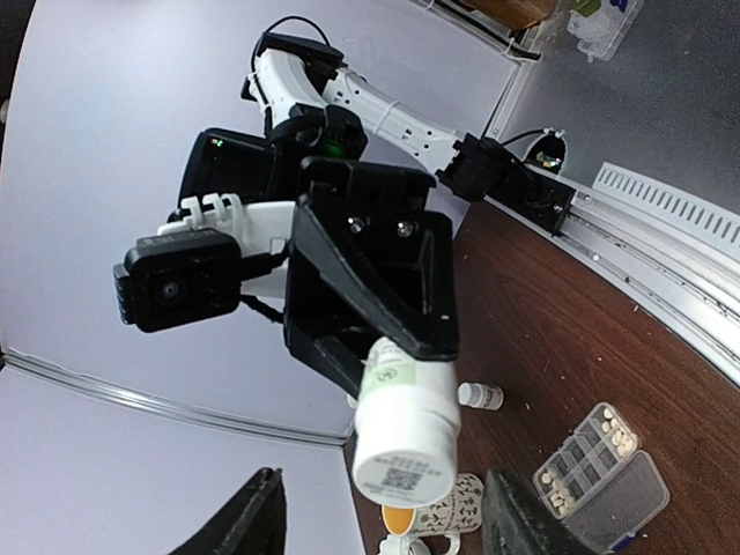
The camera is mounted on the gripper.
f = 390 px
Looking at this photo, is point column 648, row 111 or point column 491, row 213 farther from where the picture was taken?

Out of point column 648, row 111 and point column 491, row 213, the one further from the camera is point column 491, row 213.

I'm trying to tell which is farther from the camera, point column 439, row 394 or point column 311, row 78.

Of point column 439, row 394 and point column 311, row 78, the one farther from the camera is point column 311, row 78.

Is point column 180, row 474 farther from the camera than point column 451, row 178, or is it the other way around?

Comparing point column 180, row 474 with point column 451, row 178, the object at greater depth is point column 180, row 474.

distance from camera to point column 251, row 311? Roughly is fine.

The image puts point column 251, row 311 at a depth of 80 centimeters.

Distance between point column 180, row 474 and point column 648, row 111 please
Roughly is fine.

Point column 180, row 474 and point column 648, row 111 sit about 106 centimeters from each other.

